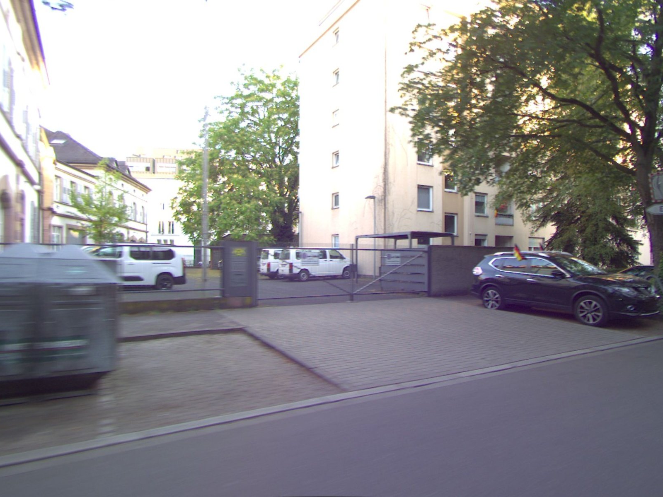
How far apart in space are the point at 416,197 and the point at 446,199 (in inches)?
106

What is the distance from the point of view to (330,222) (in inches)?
1133

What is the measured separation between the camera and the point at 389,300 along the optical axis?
12.5 metres

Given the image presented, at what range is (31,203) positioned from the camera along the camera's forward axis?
736 inches

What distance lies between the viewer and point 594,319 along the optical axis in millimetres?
9614

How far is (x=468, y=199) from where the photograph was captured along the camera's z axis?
27612 millimetres

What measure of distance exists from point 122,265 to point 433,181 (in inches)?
733

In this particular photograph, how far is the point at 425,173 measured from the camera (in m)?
25.7

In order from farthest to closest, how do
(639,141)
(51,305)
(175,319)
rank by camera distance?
(639,141) → (175,319) → (51,305)

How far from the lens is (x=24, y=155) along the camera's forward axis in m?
16.3

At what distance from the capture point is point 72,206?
108ft

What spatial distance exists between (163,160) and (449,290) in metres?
58.6

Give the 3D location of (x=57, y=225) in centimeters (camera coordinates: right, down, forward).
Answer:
(-2100, -171, 3103)

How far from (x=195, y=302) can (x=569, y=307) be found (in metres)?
9.35

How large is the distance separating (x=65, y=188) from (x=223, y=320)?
30.3 m

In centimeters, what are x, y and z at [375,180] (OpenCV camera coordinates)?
(262, -388, 2442)

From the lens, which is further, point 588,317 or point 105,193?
point 105,193

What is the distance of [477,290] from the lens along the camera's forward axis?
12.4 metres

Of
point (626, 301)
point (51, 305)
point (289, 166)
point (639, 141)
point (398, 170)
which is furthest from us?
point (289, 166)

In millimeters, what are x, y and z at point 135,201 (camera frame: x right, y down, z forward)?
(-22427, -5188, 46559)

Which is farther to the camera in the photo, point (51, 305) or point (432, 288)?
point (432, 288)

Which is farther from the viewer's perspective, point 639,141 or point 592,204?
point 592,204

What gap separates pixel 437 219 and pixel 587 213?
325 inches
